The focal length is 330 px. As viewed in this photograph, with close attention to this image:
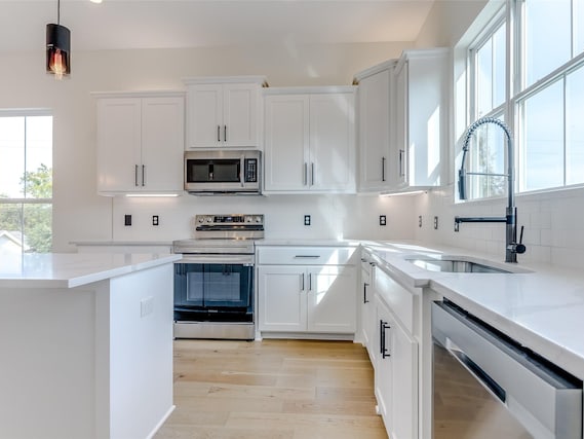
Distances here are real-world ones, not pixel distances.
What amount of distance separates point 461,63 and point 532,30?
2.57 ft

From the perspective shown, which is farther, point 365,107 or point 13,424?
point 365,107

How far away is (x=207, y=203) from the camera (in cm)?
363

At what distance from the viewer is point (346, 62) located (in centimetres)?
350

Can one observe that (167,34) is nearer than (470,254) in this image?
No

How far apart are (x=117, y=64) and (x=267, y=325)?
3305 mm

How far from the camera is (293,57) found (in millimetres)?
3555

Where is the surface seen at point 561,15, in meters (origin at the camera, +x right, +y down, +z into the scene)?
(1.19, -0.90, 1.40)

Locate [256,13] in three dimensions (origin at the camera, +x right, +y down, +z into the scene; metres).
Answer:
(-0.33, -1.89, 3.03)

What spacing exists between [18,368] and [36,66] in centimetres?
381

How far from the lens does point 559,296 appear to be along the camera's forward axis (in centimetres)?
75

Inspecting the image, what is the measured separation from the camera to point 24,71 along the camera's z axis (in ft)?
12.7

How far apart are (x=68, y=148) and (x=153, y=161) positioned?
1229 mm

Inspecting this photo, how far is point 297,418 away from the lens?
1.84m

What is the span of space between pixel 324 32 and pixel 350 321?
9.33 ft

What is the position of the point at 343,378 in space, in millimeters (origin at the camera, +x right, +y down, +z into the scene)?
(361, 1108, 2261)

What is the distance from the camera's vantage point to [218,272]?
3.02 meters

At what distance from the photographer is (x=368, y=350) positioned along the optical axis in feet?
8.19

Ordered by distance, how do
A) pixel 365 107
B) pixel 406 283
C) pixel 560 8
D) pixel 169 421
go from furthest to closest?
1. pixel 365 107
2. pixel 169 421
3. pixel 560 8
4. pixel 406 283

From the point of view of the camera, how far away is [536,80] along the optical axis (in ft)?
5.12

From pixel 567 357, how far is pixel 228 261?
2.75 metres

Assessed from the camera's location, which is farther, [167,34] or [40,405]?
[167,34]

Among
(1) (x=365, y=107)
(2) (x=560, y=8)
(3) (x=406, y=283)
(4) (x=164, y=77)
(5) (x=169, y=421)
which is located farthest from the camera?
(4) (x=164, y=77)
